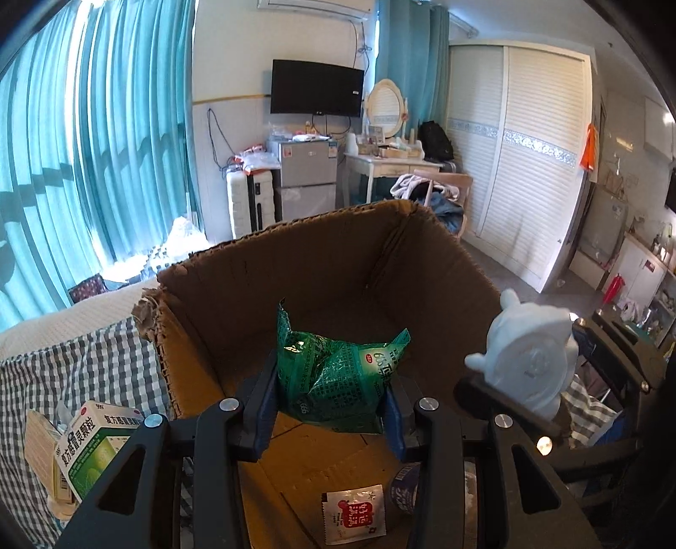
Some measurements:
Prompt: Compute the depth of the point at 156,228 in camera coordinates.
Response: About 1.712 m from the camera.

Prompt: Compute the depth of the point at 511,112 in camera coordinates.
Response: About 1.393 m from the camera.

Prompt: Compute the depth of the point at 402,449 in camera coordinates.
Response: About 0.066 m from the camera.

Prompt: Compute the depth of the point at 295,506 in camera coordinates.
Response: About 0.185 m from the camera.

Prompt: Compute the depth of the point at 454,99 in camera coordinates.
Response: About 1.850 m from the camera.

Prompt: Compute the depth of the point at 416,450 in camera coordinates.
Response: About 0.065 m from the camera.

